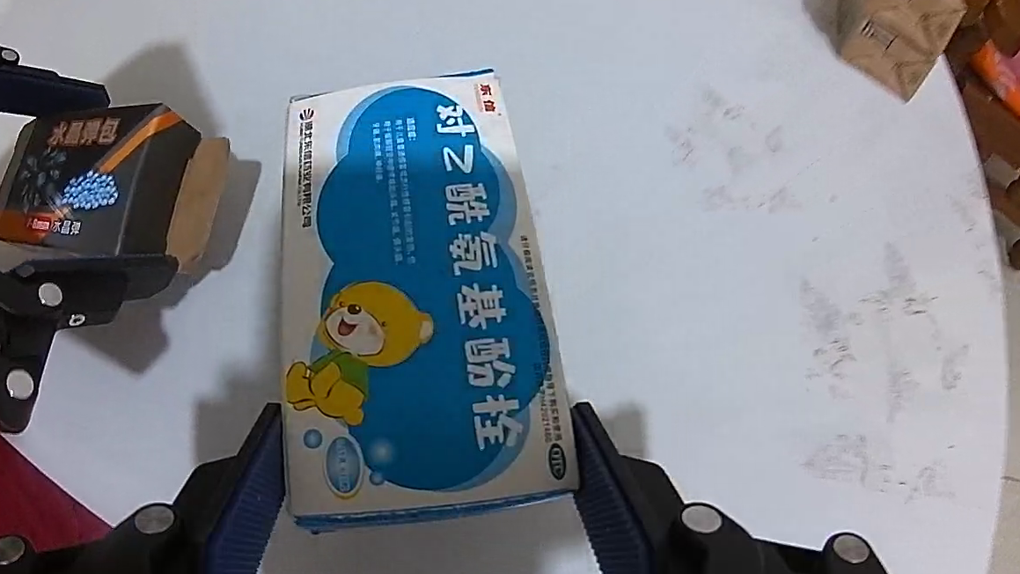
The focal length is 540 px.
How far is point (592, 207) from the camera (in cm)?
19.1
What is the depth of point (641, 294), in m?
0.176
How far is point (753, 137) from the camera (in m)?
0.200
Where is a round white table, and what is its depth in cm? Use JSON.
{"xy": [696, 86], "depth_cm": 21.3}
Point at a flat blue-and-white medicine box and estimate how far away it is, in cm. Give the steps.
Location: (422, 296)
Endpoints: (281, 319), (545, 282)
Size in pixels = √((545 - 281)² + (319 - 282)²) = 267 px
Physical size ≈ 5.8 cm
Depth = focal length × physical size / size in pixels = 540 × 5.8 / 267 = 11.7 cm
